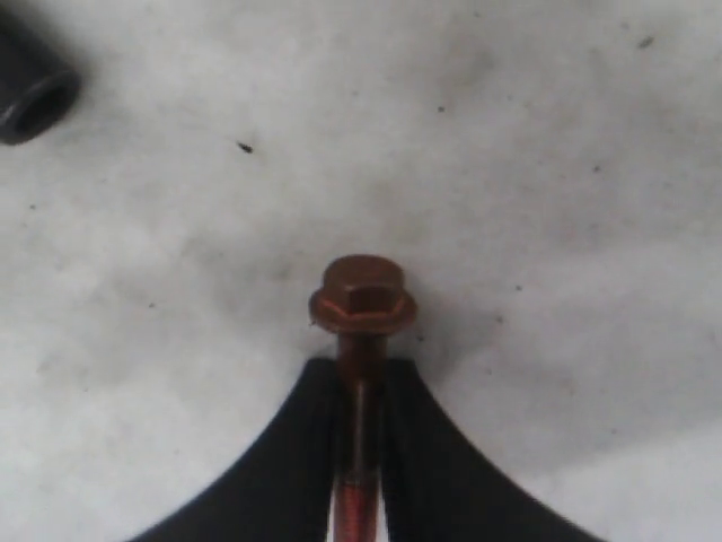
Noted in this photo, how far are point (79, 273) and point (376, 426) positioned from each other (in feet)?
0.224

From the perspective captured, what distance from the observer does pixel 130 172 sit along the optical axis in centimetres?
10.8

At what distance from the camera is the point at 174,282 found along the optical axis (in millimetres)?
115

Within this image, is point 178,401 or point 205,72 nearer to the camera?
point 205,72

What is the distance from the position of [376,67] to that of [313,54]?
0.039 ft

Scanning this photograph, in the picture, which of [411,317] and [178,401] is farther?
[178,401]

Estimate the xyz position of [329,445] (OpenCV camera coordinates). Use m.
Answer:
(-0.005, 0.034, 0.096)

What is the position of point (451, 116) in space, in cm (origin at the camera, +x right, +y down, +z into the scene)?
(1.7, -2.4, 10.4)

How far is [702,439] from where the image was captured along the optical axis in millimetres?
124

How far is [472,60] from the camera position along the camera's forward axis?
101 mm

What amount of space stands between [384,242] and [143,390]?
6.3cm

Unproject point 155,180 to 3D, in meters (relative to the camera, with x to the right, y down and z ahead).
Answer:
(-0.040, -0.013, 0.109)

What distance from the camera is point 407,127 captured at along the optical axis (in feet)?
0.345

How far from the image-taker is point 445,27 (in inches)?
3.93

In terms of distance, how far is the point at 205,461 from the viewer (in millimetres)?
128

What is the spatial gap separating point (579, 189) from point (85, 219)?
0.321 feet

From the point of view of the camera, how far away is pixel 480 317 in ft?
0.382

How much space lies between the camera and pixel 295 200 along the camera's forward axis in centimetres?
11.0

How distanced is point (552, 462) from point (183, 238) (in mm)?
95

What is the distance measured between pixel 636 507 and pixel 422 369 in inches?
2.45
